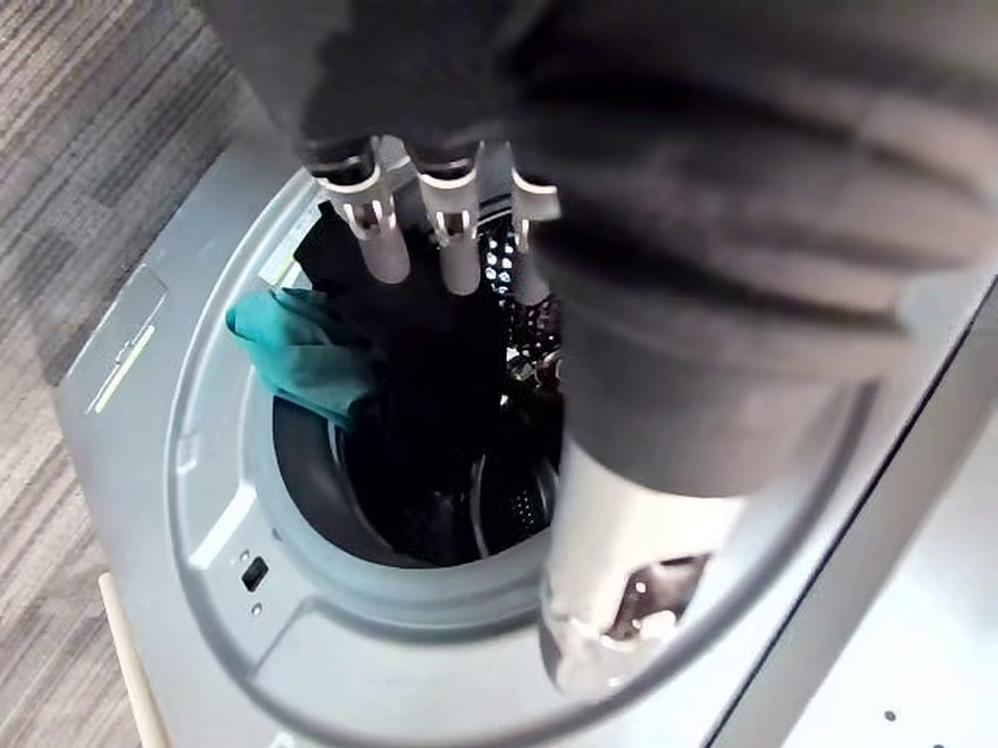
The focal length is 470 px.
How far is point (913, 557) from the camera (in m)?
0.136
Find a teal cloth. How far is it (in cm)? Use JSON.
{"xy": [314, 362], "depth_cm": 33.7}
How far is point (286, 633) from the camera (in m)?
0.240
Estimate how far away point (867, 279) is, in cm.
5.4
